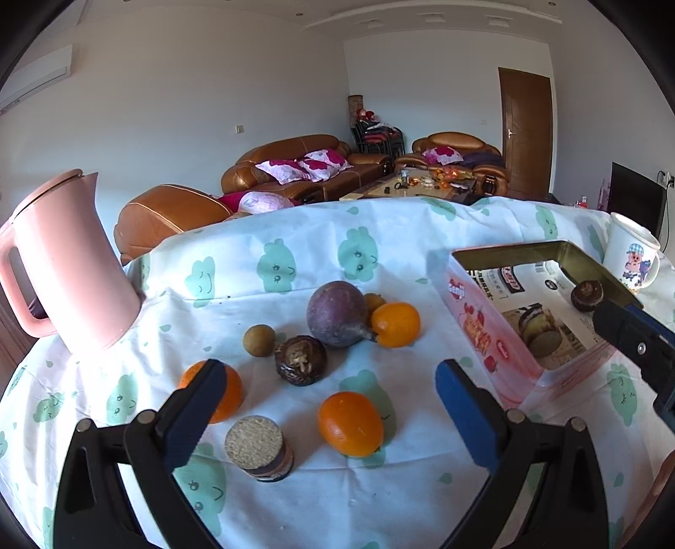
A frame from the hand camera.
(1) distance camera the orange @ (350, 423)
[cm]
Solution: 12.2 cm
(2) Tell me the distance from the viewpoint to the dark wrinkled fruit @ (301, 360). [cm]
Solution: 17.0 cm
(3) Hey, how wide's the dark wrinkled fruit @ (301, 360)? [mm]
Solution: 37 mm
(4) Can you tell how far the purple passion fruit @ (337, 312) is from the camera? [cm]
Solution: 17.9 cm
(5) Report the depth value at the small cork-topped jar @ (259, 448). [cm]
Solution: 11.3 cm
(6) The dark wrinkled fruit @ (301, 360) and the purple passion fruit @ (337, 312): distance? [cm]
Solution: 4.2 cm
